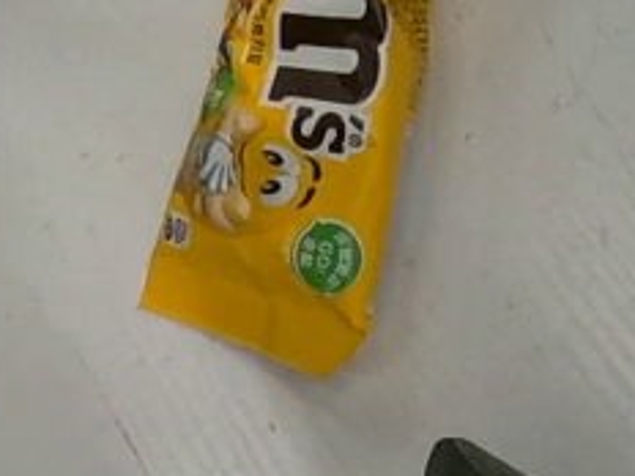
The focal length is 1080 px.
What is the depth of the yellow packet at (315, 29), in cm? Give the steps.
Real size ≈ 4.6 cm
Edges: (232, 2), (421, 65)
Size in pixels = √((421 − 232)² + (65 − 2)²) = 199 px
Depth = focal length × real size / size in pixels = 1080 × 4.6 / 199 = 25.0 cm
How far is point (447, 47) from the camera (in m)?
0.25
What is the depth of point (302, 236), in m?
0.23
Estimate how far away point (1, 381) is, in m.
0.28
